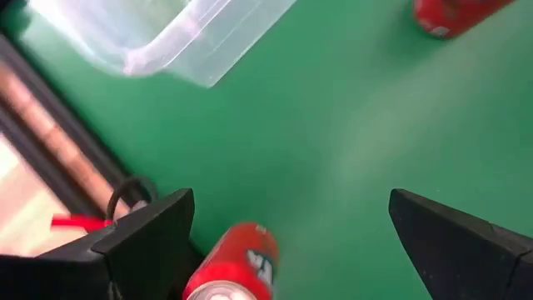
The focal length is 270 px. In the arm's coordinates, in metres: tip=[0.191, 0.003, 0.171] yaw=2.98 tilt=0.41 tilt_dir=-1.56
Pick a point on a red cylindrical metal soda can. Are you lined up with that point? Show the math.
Red cylindrical metal soda can: pixel (446, 17)
Spot straight below the gripper: (291, 179)
Gap right in the image ≈ 0.132 m
Gap up in the image ≈ 0.140 m
Image right, in the arm's axes = (cos(yaw), sin(yaw)) = (cos(2.98), sin(2.98)) = (-0.987, 0.161)
Image up, in the arm's axes = (-sin(yaw), cos(yaw)) = (-0.161, -0.987)
Move = gap right × image right + gap up × image up = 0.132 × (-0.987, 0.161) + 0.140 × (-0.161, -0.987) = (-0.153, -0.117) m
New position = tip + move = (0.191, 0.003) + (-0.153, -0.117) = (0.038, -0.114) m
Distance to move = √((-0.153)² + (-0.117)²) = 0.193 m
Lined up (within 0.02 m)? 0.193 ≥ 0.02, so no
